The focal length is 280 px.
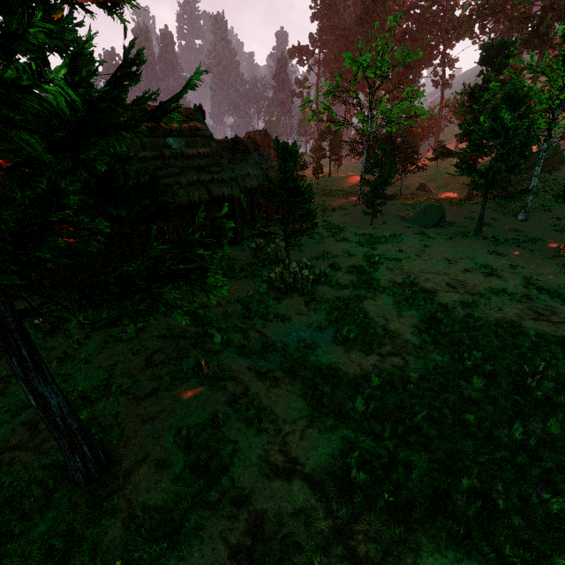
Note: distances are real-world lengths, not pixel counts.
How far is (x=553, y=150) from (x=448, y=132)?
4958 cm

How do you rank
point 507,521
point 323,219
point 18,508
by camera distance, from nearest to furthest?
point 507,521
point 18,508
point 323,219

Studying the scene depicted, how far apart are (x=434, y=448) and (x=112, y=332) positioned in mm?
9354

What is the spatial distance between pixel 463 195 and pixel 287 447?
3743 cm

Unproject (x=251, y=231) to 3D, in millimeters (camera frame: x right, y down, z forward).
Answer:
(-2385, -3863, 21500)

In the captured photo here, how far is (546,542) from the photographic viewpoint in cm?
384

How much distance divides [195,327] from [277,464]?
5.33 meters

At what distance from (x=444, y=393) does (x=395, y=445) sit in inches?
112

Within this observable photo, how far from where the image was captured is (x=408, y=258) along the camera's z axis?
16156 mm

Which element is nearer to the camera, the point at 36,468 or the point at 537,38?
the point at 36,468

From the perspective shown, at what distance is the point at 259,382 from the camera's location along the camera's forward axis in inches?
267

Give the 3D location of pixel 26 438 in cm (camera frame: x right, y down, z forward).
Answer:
(-540, 329, 596)

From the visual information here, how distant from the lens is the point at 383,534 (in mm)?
3969

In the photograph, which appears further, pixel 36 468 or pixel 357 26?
pixel 357 26

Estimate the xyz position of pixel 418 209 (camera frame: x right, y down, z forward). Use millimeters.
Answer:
(12666, -6764, 26234)

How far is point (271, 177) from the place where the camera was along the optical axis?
1192 centimetres

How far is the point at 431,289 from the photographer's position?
12289 mm

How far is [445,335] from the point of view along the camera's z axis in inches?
365

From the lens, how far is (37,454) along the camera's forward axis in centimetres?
554

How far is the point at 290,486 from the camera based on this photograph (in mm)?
4598

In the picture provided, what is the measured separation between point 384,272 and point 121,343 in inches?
469

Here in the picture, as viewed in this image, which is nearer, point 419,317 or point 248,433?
point 248,433

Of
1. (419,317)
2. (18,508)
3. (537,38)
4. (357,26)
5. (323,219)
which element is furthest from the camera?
(357,26)
